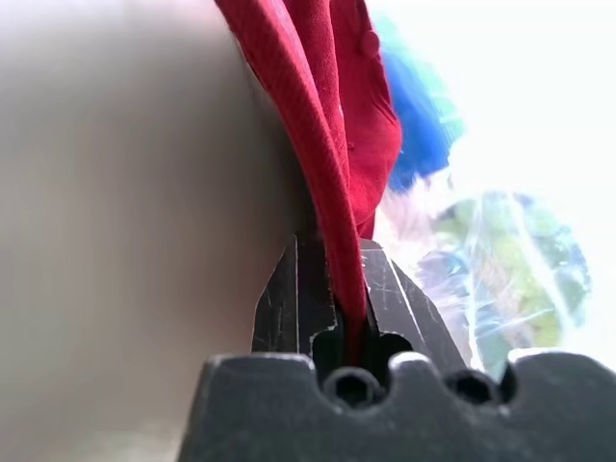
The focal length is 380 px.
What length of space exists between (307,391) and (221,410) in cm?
1.1

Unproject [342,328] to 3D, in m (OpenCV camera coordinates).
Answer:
(0.006, 0.016, 0.063)

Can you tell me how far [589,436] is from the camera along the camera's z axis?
0.041 meters

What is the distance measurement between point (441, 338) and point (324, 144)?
36 millimetres

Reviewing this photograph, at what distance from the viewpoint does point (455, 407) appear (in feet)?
0.151

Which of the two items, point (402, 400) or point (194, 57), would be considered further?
point (194, 57)

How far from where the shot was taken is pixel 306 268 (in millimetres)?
73

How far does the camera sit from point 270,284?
0.070 m

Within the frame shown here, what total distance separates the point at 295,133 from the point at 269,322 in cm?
3.1

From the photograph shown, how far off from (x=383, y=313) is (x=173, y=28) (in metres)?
0.093

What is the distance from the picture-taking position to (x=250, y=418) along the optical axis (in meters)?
0.046

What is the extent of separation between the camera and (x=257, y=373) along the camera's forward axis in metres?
0.051

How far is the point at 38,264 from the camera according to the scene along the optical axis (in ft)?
0.260

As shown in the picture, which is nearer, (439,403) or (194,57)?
(439,403)

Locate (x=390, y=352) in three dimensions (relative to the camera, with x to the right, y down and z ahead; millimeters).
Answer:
(14, 20, 61)

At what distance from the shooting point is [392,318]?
62 mm

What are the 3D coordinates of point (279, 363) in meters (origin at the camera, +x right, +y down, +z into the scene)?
(-0.003, 0.018, 0.052)

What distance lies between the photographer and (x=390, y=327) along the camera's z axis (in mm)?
61

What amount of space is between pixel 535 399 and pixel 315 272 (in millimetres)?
39

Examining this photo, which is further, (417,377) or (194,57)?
(194,57)

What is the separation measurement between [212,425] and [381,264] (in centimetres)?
4.3
